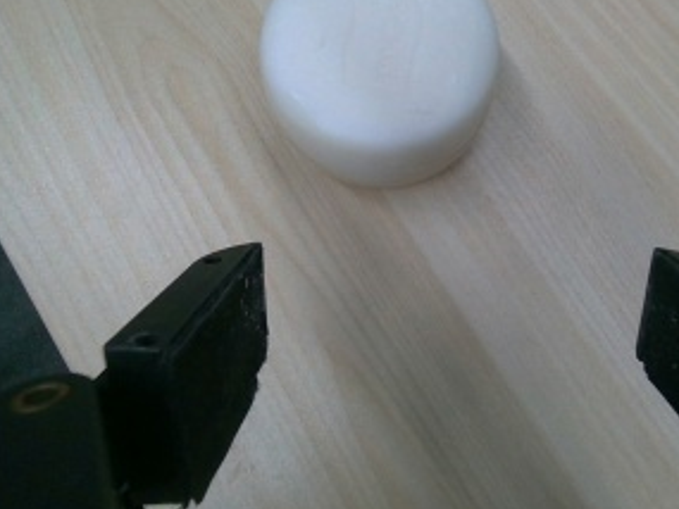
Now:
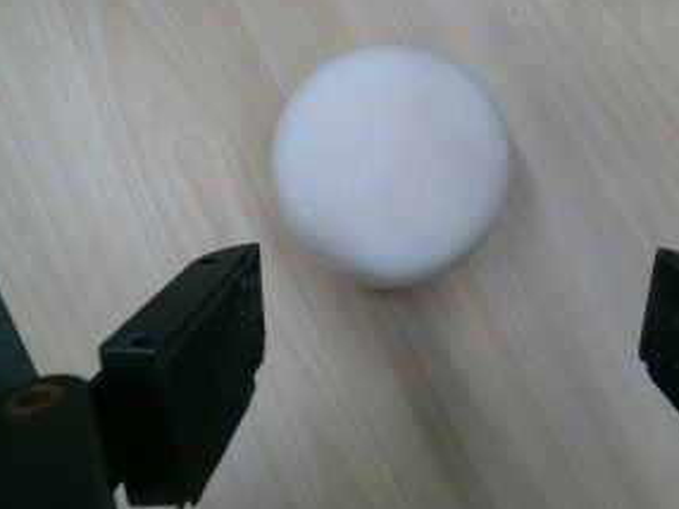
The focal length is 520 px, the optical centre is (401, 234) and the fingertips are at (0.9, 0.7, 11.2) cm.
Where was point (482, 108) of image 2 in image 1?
out of view
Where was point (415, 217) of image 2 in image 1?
[407, 89]
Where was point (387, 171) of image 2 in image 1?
[375, 49]
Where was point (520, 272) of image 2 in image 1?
[522, 170]
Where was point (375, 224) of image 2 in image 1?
[368, 101]
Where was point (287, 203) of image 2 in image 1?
[278, 93]
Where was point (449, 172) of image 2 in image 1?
[437, 45]
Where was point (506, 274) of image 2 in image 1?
[508, 174]
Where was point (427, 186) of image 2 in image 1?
[416, 60]
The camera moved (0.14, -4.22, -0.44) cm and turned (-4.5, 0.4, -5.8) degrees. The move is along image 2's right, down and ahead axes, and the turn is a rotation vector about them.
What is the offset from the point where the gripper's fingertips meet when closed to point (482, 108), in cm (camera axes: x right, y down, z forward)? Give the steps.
Same point in image 1: out of view, so can't triangulate
Depth ~ 13.9 cm
Right of the camera = (x - centre x) * depth / focal length = (482 - 401) * 13.9 / 520 = 2.2 cm
Down from the camera = (y - centre y) * depth / focal length = (108 - 234) * 13.9 / 520 = -3.4 cm
Offset = (right, down, depth) - fingertips = (2.2, -3.4, 13.9) - (0.9, 0.7, 11.2) = (1.3, -4.1, 2.7) cm
If I closed now, would that point be between the fingertips? no
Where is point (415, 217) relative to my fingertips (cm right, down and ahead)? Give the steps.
Same point in image 1: (407, 89)
Lens distortion: small
Without the rotation = (407, 89) rotated by (4.5, -0.4, 5.8) degrees = (421, 45)
Parallax in y = 45 - 217 = -172 px
Pixels from centre = 45 - 234 = -189 px
Depth = (focal length * move down - pixels from centre * move ahead) / parallax = (520 * (-4.22) - (-189) * (-0.44)) / (-172) = (-2194.4 - 83.16) / (-172) = -2277.56 / (-172) = 13.2 cm
Right of the camera = (x - centre x) * depth / focal length = (415 - 401) * 13.2 / 520 = 0.4 cm
Down from the camera = (y - centre y) * depth / focal length = (217 - 234) * 13.2 / 520 = -0.4 cm
Offset = (right, down, depth) - fingertips = (0.4, -0.4, 13.2) - (0.9, 0.7, 11.2) = (-0.5, -1.1, 2.0) cm
If I closed now, would that point be between the fingertips? no
